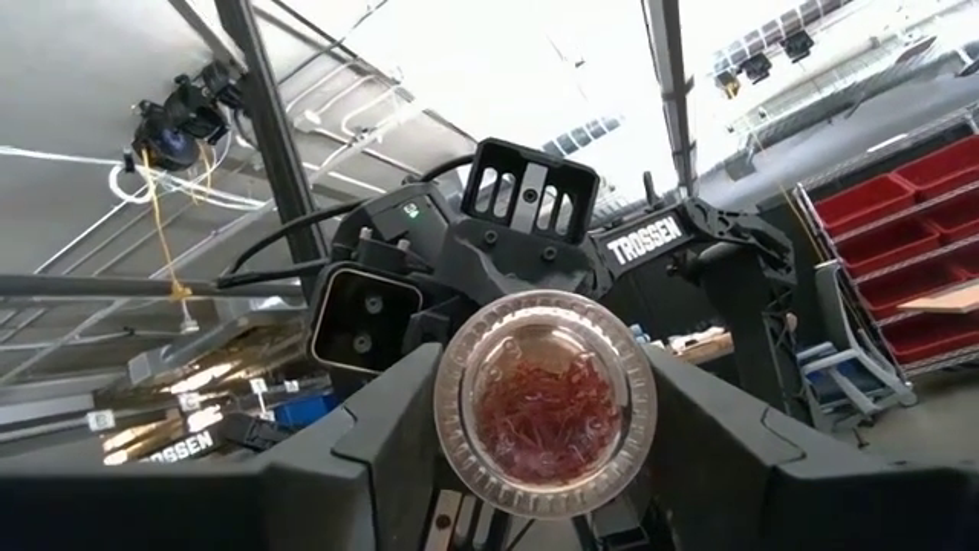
- end effector tip to the small round jar distance: 0.02 m
